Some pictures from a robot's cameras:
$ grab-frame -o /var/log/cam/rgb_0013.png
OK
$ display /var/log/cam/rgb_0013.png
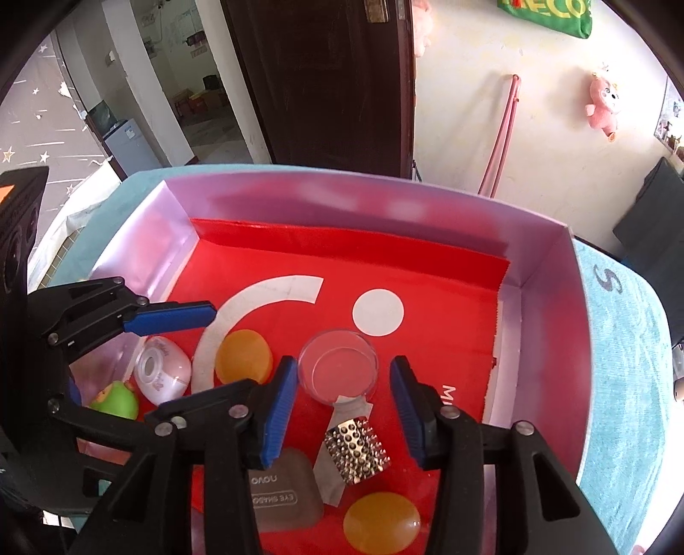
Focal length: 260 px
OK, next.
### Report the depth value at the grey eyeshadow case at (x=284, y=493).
10.0cm.

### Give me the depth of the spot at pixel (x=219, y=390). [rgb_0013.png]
10.1cm.

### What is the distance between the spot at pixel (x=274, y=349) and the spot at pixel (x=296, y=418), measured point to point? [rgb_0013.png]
4.6cm.

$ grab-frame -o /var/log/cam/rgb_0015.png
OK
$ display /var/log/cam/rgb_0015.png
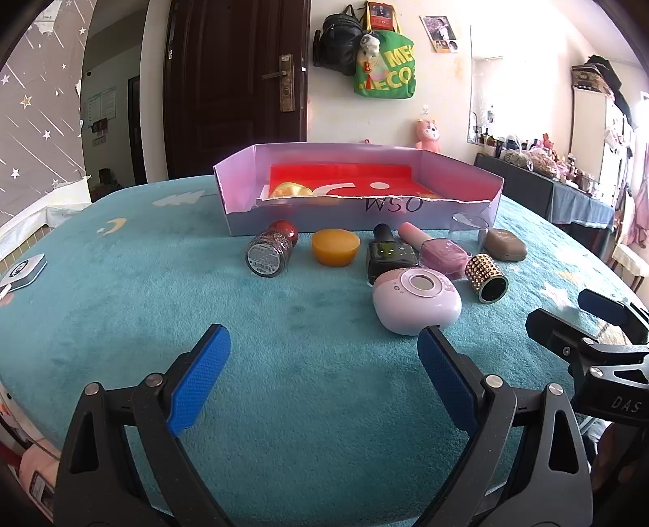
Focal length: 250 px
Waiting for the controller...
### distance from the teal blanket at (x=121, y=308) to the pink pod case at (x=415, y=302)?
18.9cm.

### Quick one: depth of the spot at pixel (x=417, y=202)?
21.8cm.

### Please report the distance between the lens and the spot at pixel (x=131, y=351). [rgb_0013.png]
17.3cm.

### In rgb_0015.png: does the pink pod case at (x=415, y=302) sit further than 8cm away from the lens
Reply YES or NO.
YES.

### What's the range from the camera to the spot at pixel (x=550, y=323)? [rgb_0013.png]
10.7cm.

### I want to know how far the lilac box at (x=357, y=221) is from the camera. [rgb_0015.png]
22.9cm.

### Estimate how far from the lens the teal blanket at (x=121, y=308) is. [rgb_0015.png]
13.2cm.

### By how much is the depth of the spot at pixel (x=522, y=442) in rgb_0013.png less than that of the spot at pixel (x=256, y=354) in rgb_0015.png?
6.0cm.

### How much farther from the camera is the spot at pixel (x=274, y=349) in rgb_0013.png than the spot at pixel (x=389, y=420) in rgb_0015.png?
7.5cm.

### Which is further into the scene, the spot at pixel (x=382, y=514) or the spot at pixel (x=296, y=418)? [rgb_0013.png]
The spot at pixel (x=296, y=418).

